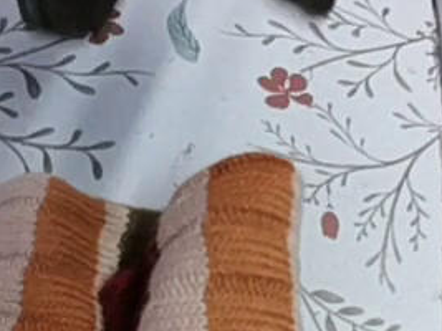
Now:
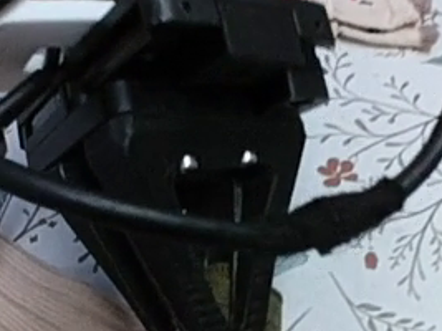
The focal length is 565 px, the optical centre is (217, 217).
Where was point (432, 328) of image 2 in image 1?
out of view
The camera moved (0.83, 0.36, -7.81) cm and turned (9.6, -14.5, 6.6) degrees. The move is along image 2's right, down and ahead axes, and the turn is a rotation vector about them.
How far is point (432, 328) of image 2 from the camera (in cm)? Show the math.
In image 1: out of view, so can't triangulate
Estimated depth ~ 19.3 cm
